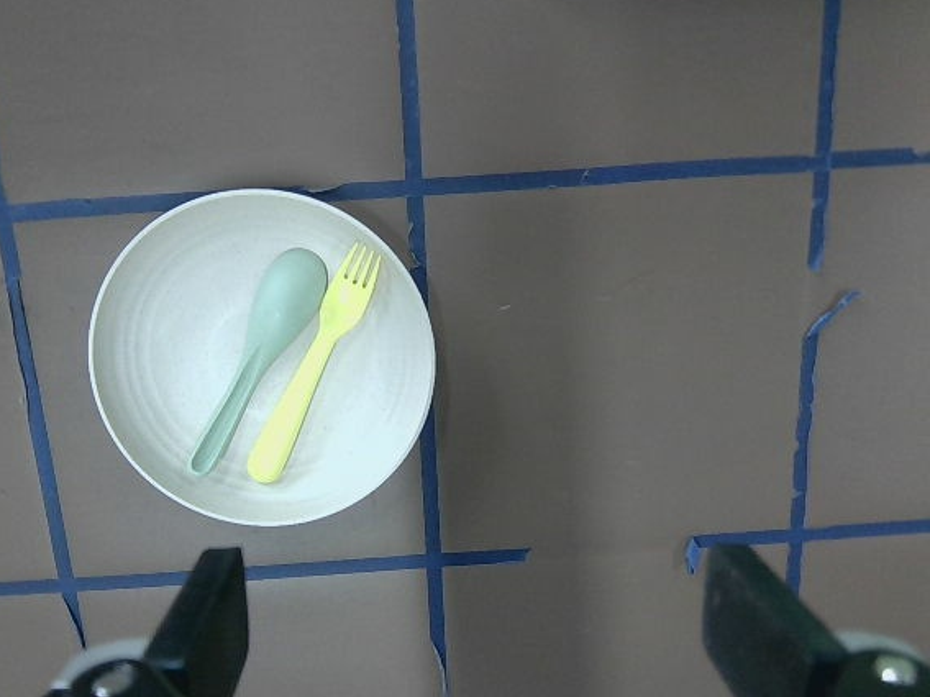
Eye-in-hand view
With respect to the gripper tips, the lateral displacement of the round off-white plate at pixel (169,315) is 16.7 cm left.
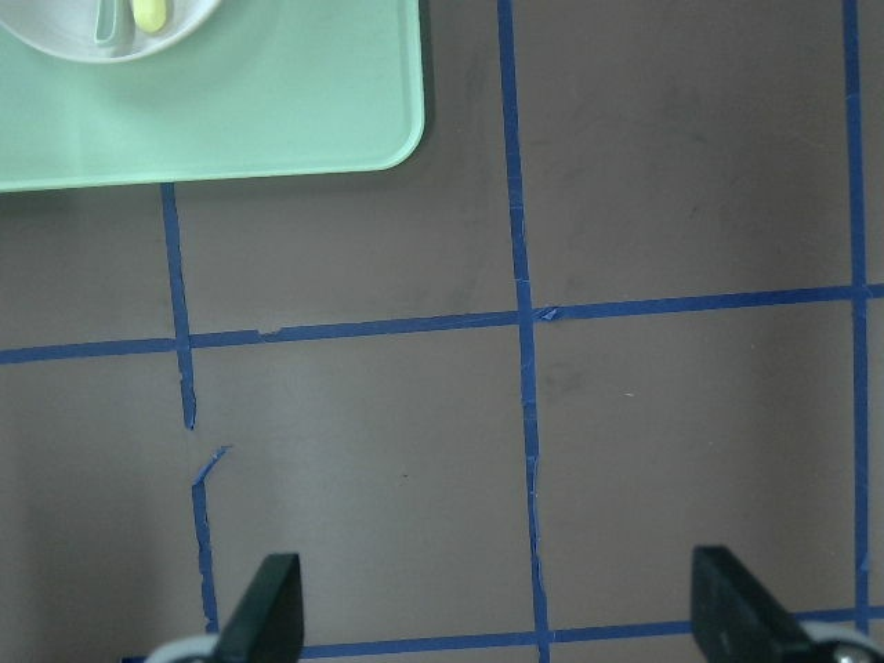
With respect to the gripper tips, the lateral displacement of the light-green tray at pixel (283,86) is 12.5 cm left.
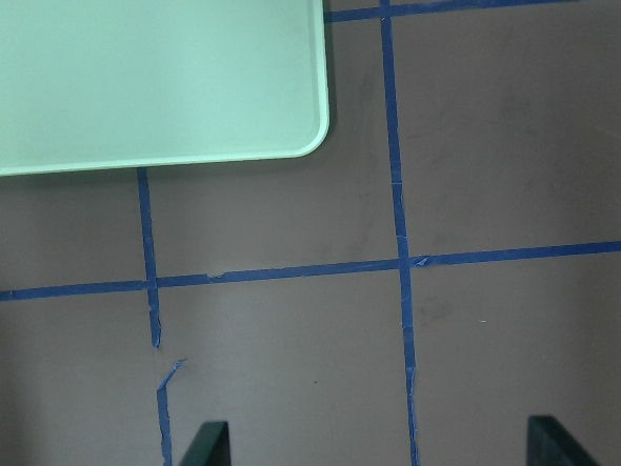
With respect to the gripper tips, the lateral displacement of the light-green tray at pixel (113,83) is 22.9 cm left.
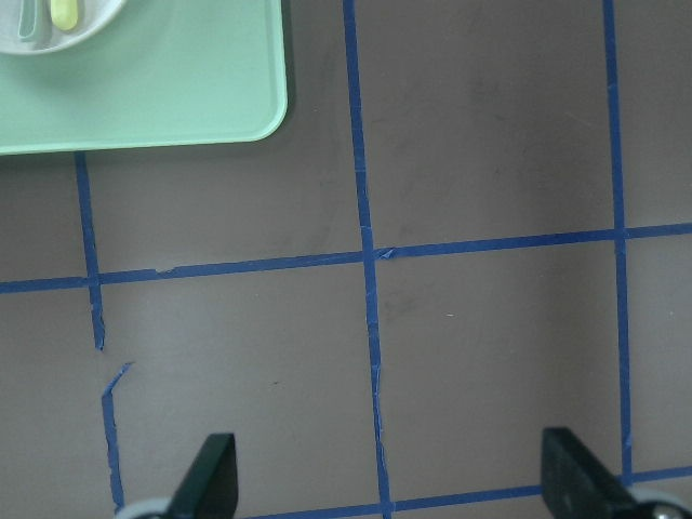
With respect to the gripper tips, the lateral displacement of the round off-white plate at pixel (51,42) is 26.6 cm left.
